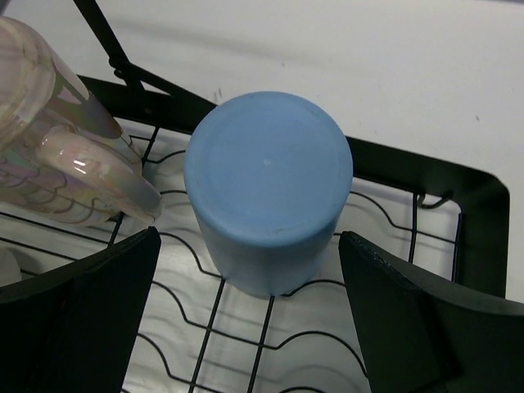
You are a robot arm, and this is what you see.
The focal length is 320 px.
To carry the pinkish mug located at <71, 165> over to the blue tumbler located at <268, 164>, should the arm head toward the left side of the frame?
no
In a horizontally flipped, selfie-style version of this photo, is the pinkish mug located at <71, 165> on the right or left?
right
